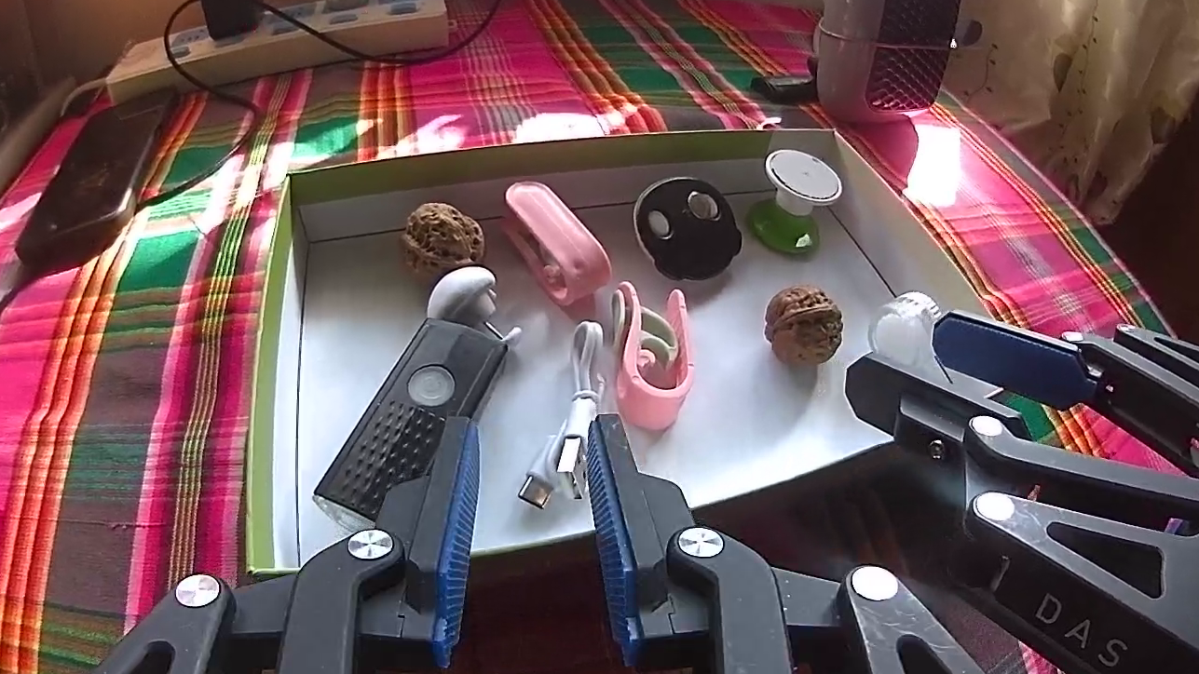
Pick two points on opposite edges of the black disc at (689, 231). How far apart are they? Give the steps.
True size ≈ 4.2 cm
Edges: (657, 181), (717, 275)
Size in the image = √((717 − 657)² + (275 − 181)²) = 112 px
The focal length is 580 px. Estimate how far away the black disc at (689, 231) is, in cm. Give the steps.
Depth = focal length × true size / size in the image = 580 × 4.2 / 112 = 21.8 cm
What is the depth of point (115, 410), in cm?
16.6
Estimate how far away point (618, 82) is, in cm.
33.6
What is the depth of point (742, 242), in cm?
23.0
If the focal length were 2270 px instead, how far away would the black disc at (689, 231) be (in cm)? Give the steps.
Depth = focal length × true size / size in the image = 2270 × 4.2 / 112 = 85.1 cm
